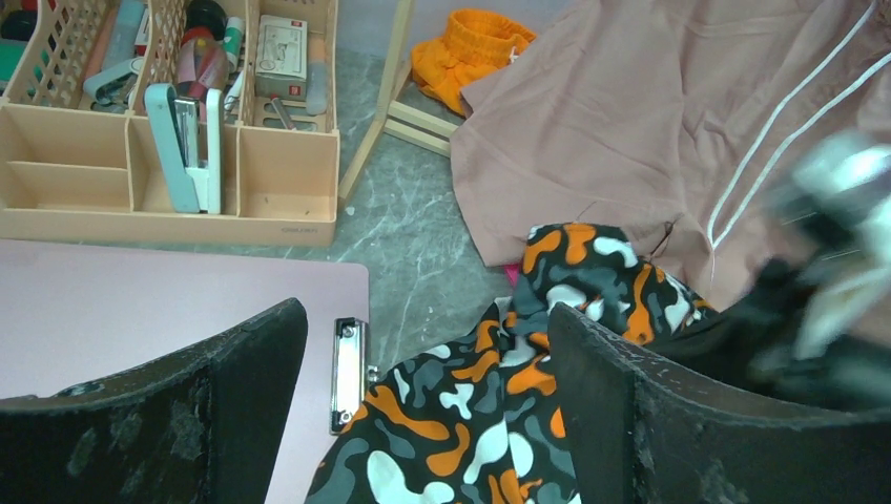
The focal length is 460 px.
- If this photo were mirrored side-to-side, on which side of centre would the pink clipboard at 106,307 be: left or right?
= right
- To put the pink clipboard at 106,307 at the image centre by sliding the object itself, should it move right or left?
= right
